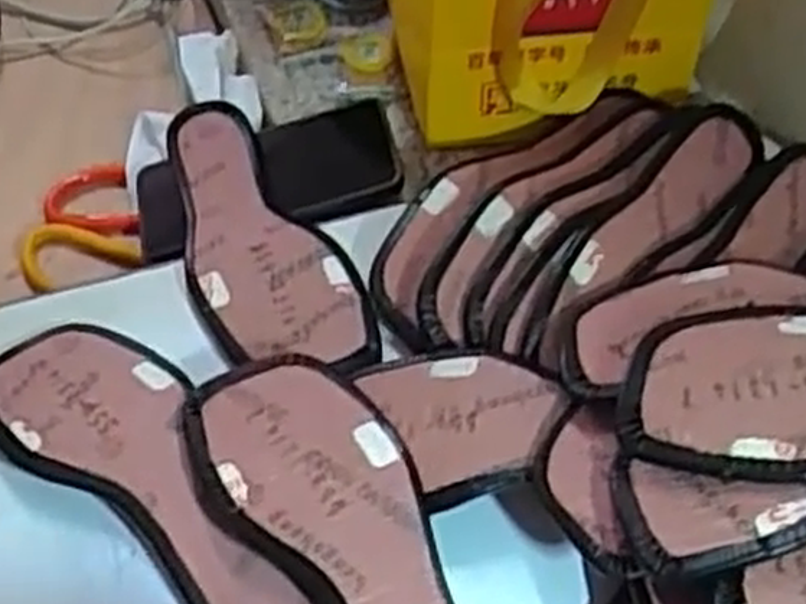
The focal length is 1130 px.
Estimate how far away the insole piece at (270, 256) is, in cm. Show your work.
Opposite edges: (175, 116), (365, 366)
Physical span ≈ 17.7 cm
Span in pixels = √((365 − 175)² + (366 − 116)²) = 314 px
Depth = focal length × physical span / span in pixels = 1130 × 17.7 / 314 = 63.7 cm
